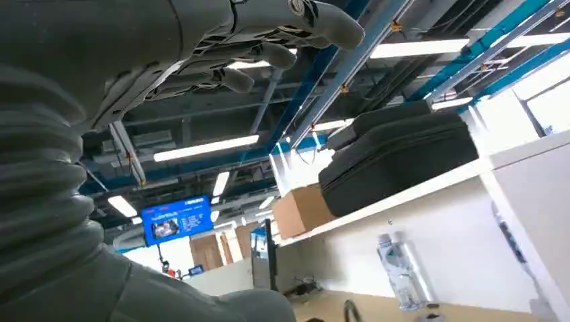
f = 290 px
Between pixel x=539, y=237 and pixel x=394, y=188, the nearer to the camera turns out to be pixel x=539, y=237.
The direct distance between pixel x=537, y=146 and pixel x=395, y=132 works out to 17.2 centimeters.
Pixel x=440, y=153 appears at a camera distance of 44.5 centimeters.
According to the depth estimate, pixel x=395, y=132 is 44.0 centimeters from the camera.
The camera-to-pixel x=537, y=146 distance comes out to 30.8 centimeters.
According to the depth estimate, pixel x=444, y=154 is 44.7 centimeters from the camera.
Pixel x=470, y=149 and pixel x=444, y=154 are 5.2 centimeters apart.
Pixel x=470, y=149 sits 46.0 centimeters from the camera.
